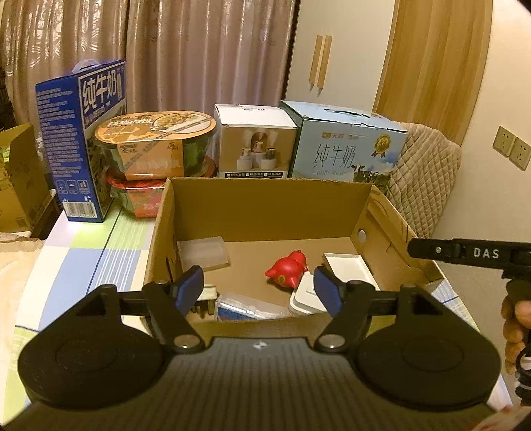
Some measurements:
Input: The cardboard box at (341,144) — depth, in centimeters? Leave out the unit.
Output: 43.8
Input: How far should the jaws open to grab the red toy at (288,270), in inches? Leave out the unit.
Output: 1.7
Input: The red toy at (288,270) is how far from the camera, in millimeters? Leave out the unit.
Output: 338
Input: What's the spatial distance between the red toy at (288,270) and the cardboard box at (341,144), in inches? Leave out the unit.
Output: 10.2
